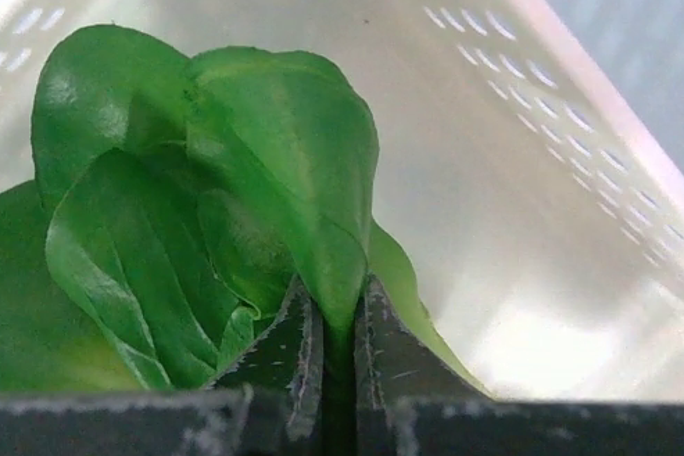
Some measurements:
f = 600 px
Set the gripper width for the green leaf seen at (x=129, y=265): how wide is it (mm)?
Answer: 31mm wide.
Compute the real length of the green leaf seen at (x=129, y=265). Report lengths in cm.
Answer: Looks like 5.0cm.
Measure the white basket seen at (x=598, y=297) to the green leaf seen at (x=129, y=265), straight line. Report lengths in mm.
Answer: Close to 188mm.
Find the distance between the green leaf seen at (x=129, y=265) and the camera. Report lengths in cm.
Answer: 13.4cm or so.
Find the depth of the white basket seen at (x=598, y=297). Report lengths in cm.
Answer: Its depth is about 24.3cm.
